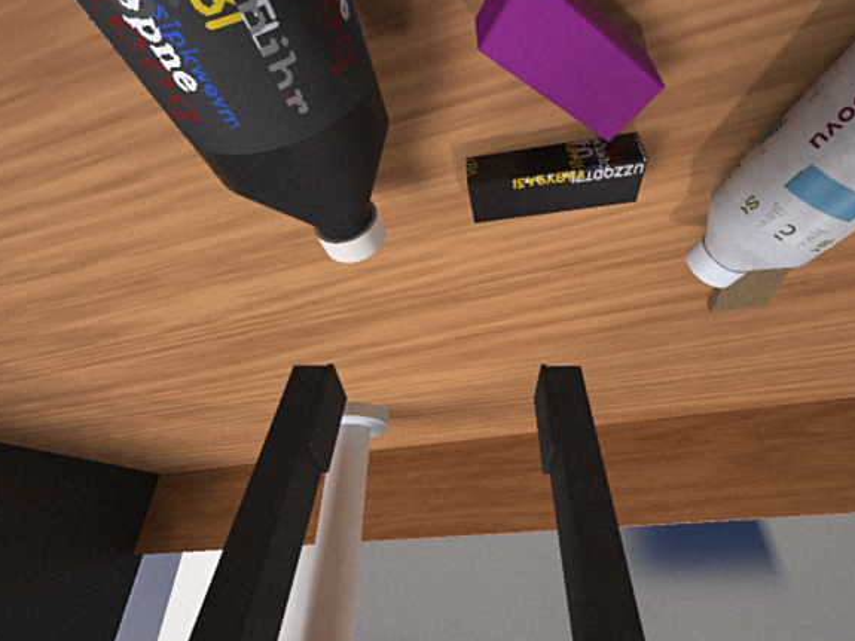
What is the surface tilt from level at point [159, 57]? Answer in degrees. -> 14
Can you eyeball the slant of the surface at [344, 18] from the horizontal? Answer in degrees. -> 78
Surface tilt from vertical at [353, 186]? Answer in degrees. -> 40
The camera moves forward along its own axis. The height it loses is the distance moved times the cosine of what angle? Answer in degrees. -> 59
